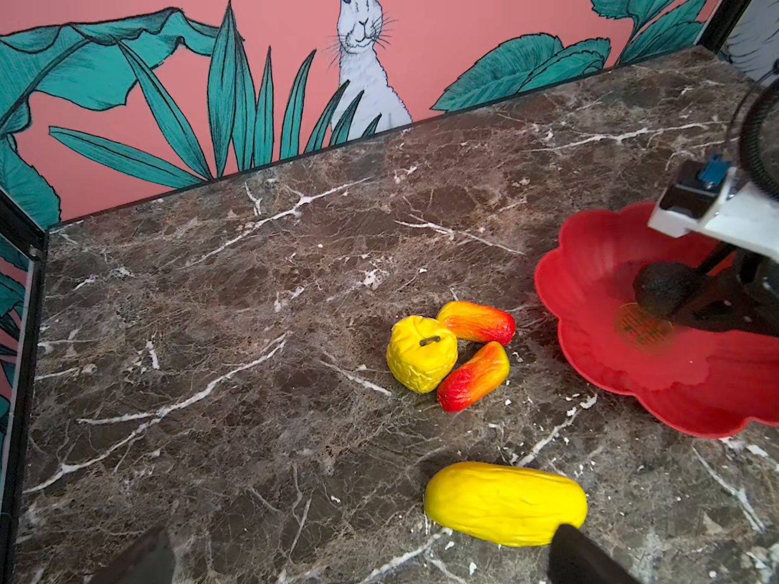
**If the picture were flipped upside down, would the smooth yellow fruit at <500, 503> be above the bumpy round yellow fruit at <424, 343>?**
Yes.

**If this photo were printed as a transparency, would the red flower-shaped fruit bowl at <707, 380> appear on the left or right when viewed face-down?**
Left.

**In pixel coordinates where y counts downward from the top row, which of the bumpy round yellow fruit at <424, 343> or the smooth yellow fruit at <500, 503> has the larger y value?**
The smooth yellow fruit.

